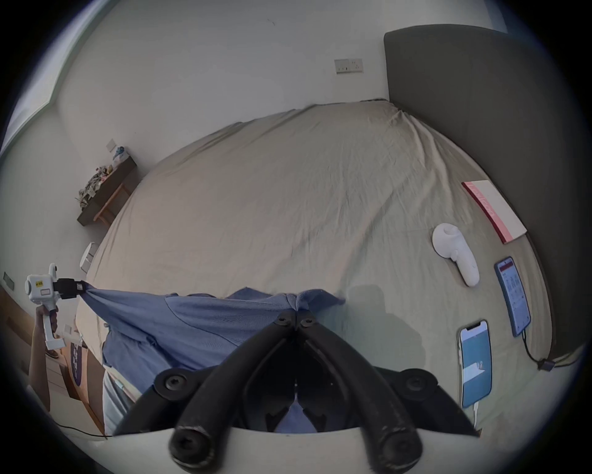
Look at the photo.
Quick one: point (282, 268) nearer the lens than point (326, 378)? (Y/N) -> N
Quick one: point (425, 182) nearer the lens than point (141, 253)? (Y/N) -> Y
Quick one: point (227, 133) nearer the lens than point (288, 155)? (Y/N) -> N
